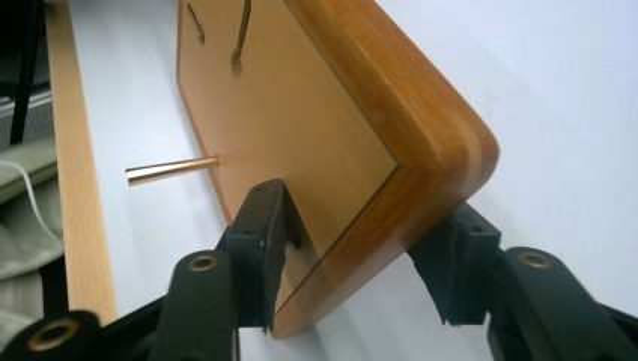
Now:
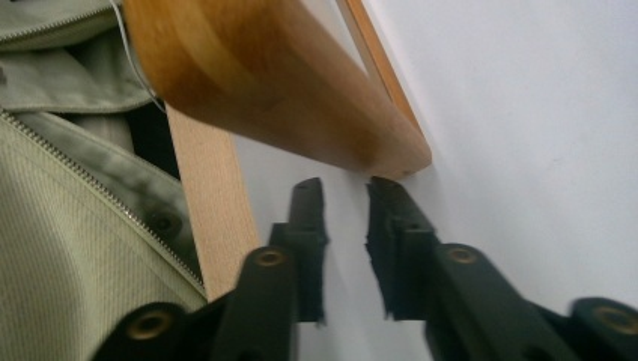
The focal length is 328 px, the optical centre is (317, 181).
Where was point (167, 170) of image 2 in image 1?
hidden
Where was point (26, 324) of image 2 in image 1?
out of view
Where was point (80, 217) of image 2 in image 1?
out of view
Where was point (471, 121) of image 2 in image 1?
hidden
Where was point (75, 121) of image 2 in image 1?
out of view
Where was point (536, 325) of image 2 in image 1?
on the gripper
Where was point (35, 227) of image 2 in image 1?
out of view
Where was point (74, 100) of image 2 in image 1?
out of view
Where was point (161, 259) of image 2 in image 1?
out of view
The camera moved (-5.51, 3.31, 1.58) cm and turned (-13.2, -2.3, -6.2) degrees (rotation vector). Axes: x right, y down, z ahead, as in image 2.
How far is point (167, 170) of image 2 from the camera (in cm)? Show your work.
Match in image 1: hidden, so can't triangulate
Depth by eye: about 21.3 cm
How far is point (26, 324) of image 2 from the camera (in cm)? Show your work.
Match in image 1: out of view, so can't triangulate
Depth by eye: about 14.8 cm
